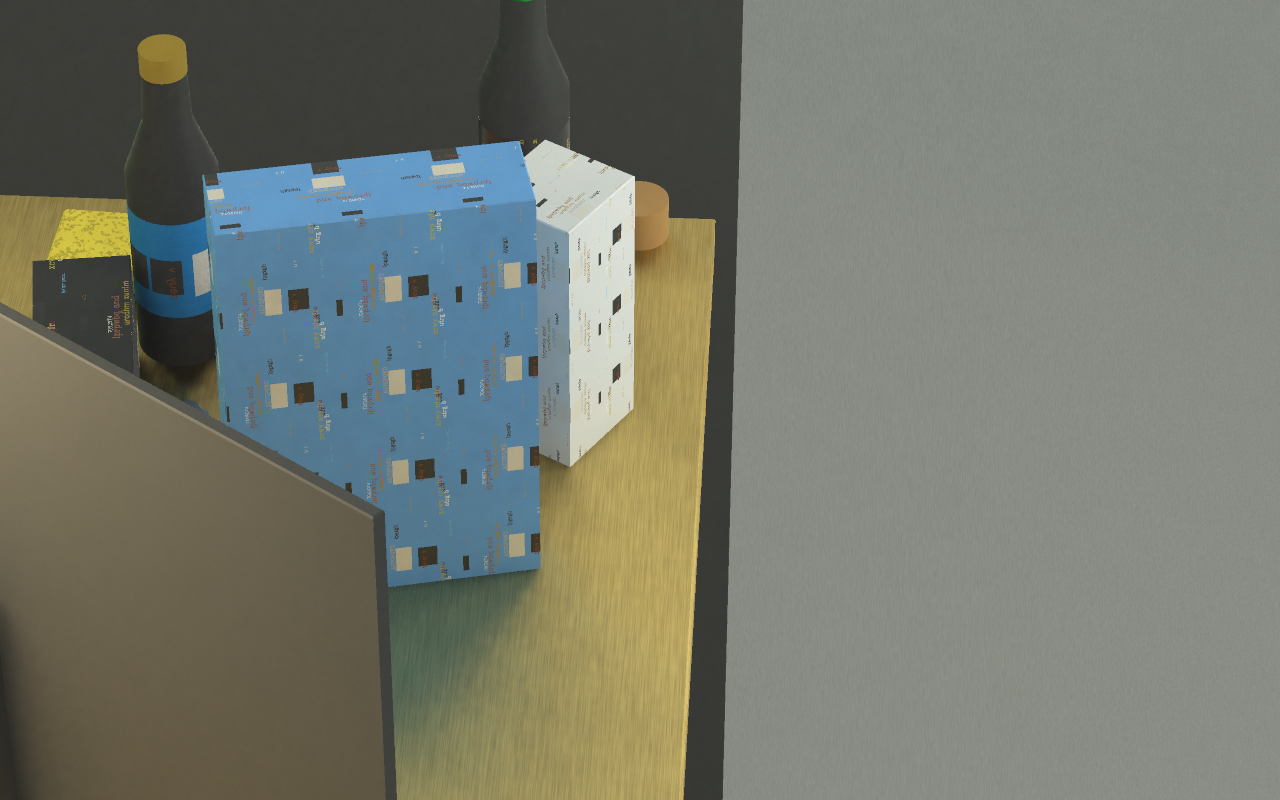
From the lens, the bottle @ (169, 211) is about 8.9 ft away.
From where the picture was taken, the surface at (545, 368) is about 8.7 ft away.
The z-distance from the camera to the surface at (534, 467) is 8.4 ft.
Measured in 3D, the distance from the surface at (396, 403) to the bottle @ (169, 211) is 0.9 ft.
